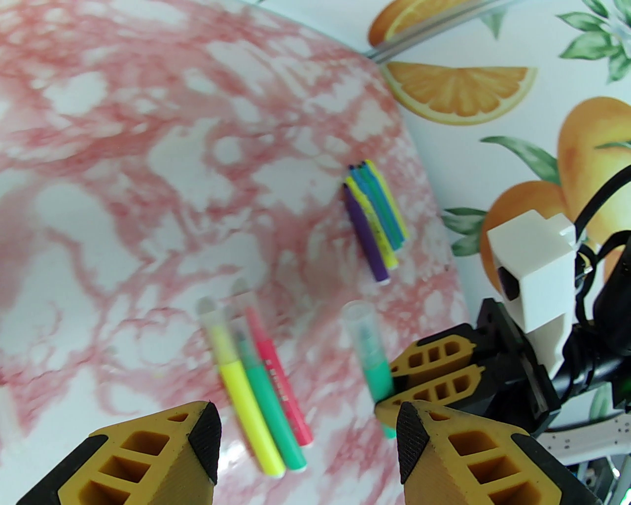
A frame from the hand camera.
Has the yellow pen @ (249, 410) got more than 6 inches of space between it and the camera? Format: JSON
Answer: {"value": true}
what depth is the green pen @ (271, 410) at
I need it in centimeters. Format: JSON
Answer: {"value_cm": 21.4}
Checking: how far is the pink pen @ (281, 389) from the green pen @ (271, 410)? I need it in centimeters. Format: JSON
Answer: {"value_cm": 1.7}
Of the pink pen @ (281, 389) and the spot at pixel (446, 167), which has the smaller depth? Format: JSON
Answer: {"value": "pink pen @ (281, 389)"}
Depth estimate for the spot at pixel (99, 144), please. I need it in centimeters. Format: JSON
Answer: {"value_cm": 17.7}
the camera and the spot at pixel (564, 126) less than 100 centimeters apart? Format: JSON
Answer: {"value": true}
